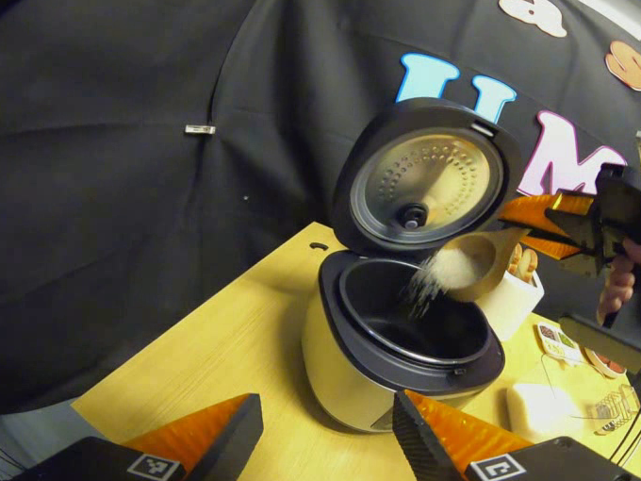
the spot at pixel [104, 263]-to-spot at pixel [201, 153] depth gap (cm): 19.6
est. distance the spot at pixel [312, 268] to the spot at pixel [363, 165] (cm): 37.1
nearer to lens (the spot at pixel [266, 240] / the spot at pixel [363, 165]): spot at pixel [363, 165]
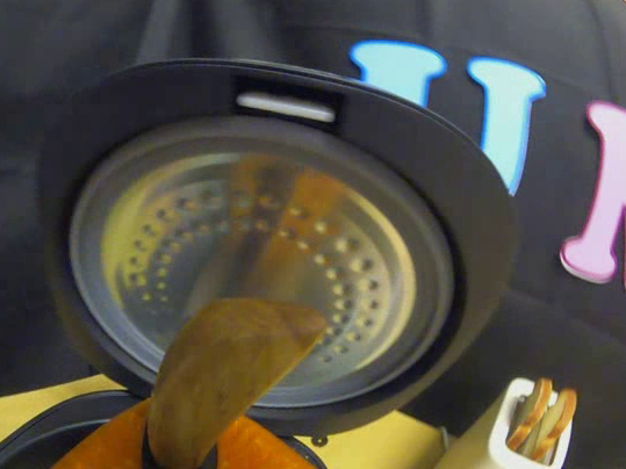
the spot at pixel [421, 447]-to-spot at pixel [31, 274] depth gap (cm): 33.2
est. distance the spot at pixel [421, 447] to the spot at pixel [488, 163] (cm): 54.4
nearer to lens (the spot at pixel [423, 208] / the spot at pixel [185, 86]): spot at pixel [185, 86]
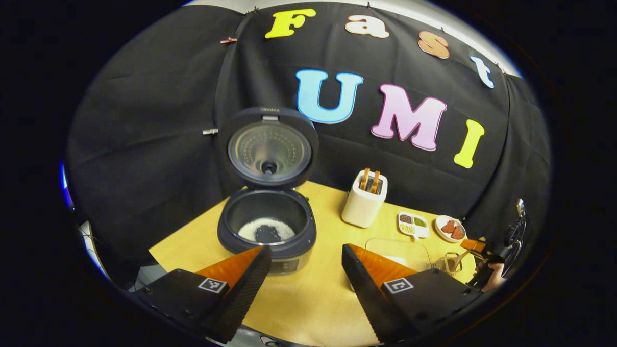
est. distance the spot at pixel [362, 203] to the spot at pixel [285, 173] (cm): 27.7
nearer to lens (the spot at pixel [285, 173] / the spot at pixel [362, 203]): spot at pixel [285, 173]
